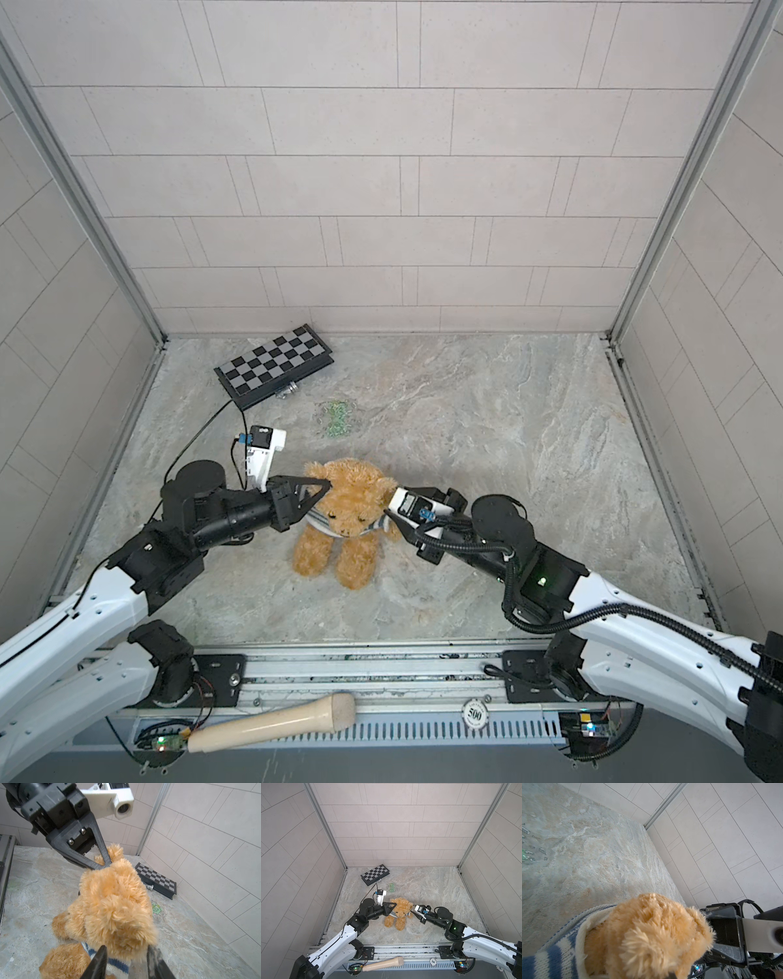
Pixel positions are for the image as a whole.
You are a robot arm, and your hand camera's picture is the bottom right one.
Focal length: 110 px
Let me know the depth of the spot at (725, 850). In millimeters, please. Its depth is about 634 mm.
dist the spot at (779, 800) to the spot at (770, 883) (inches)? I'd say 14.0 in.
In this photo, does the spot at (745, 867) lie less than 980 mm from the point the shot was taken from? Yes
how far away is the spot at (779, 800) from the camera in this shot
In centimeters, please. About 50.8 cm.
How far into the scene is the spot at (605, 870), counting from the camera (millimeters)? It's about 367 mm away.
